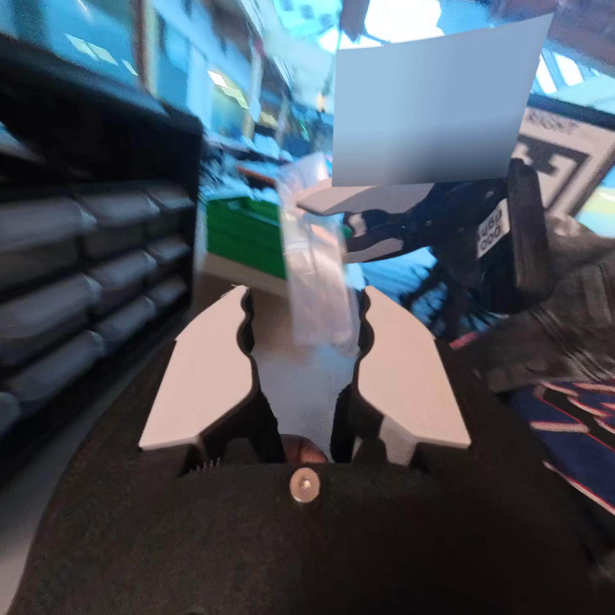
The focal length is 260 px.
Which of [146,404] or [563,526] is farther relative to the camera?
[146,404]

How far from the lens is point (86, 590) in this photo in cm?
3.8

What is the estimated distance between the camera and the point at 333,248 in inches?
6.74

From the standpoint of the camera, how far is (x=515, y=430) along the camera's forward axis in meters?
0.062

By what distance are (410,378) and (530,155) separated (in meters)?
0.756

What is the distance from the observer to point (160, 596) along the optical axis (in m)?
0.038

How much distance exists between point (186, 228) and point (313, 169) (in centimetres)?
16.6

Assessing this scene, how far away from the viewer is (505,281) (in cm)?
17.4

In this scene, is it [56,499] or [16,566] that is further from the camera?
[16,566]

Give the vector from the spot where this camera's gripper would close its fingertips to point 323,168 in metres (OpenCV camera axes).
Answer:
(0.011, -0.083, 0.028)

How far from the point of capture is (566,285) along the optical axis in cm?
27.6

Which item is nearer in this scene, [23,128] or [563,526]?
[563,526]

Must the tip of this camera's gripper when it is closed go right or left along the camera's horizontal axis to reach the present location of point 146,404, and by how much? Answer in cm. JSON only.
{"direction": "left", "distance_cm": 4.2}

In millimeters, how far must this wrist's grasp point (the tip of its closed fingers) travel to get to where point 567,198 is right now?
741

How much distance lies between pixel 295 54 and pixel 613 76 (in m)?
4.652

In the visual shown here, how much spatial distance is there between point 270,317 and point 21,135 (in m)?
0.291

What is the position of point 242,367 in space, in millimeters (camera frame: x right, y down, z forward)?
(-20, 19, 80)

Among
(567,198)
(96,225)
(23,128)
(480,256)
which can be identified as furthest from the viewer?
(567,198)

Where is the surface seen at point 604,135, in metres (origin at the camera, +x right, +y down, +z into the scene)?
(0.589, -0.341, 0.511)

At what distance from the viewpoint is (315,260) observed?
170 millimetres

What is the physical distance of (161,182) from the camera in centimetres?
22.1

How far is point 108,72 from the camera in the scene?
396.9 cm

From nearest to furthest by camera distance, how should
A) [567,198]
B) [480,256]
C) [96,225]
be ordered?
[96,225], [480,256], [567,198]

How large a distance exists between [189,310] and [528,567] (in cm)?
35.8

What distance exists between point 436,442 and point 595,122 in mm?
810

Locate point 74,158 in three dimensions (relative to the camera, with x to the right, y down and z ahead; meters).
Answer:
(-0.134, -0.086, 0.148)

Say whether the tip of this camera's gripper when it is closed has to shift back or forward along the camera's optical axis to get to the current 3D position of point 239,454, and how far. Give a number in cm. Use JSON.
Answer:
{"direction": "back", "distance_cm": 8.6}
